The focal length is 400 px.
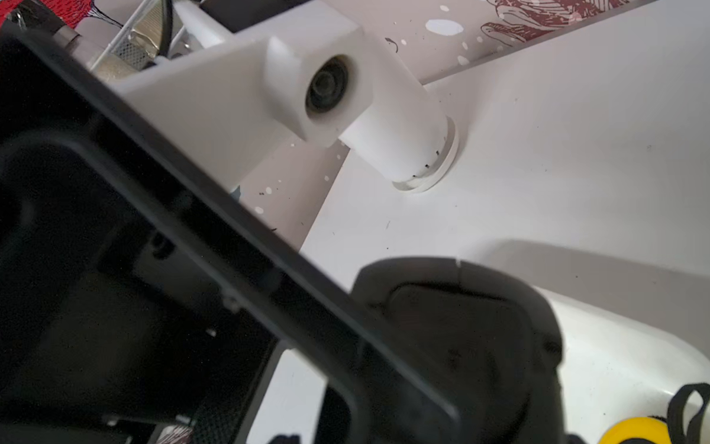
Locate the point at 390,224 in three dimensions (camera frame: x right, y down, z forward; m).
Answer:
(0.054, 0.003, 0.551)

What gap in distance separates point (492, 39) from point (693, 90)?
1.105 feet

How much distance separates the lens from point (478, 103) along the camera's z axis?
519 mm

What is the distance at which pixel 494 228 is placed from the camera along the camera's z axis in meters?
0.39

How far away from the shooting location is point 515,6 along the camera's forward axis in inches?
20.15

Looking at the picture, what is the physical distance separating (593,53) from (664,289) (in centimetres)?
26.6

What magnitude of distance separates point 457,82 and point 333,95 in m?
0.51

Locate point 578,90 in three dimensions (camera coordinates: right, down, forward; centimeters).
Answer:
(23.6, -12.9, 38.6)

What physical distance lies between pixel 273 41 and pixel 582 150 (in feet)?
1.08

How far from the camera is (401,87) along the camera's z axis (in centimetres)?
45.1

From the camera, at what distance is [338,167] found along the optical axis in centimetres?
85.8

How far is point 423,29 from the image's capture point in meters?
0.64

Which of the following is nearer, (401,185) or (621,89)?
(621,89)

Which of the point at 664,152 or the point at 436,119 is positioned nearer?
the point at 664,152

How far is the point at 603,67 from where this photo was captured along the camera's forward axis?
372 millimetres

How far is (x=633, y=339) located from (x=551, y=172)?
0.21 meters

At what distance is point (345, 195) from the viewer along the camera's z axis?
2.318 feet

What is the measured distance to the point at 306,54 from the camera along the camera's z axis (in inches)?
4.62

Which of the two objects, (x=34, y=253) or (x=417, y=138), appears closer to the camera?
(x=34, y=253)

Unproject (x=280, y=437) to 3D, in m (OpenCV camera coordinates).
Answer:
(-0.017, 0.049, 0.101)

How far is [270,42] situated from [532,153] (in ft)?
1.15

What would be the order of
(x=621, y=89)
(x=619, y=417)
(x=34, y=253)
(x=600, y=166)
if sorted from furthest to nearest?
(x=621, y=89)
(x=600, y=166)
(x=619, y=417)
(x=34, y=253)

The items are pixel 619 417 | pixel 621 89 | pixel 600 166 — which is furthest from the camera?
pixel 621 89
